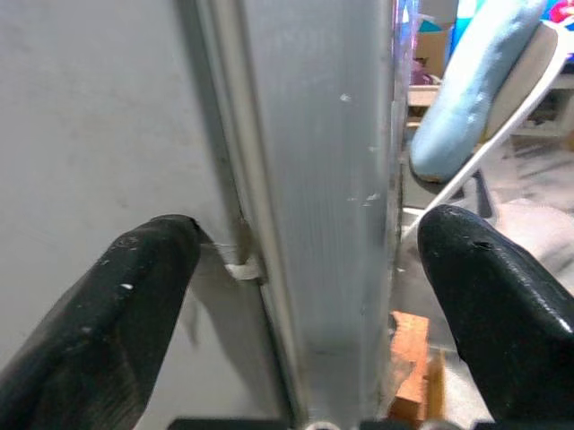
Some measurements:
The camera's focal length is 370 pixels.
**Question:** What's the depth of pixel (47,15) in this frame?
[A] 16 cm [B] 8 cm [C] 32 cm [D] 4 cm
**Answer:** B

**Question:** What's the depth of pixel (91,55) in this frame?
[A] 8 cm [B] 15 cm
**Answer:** A

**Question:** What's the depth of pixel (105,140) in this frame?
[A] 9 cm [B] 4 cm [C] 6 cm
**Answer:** A

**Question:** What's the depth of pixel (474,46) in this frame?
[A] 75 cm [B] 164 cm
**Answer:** A

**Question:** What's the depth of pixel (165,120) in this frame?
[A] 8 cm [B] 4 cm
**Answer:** A

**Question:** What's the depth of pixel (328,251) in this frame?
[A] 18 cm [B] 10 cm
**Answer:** B

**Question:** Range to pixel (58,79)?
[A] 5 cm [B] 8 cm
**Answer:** B

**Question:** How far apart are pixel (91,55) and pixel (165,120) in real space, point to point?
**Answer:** 2 cm

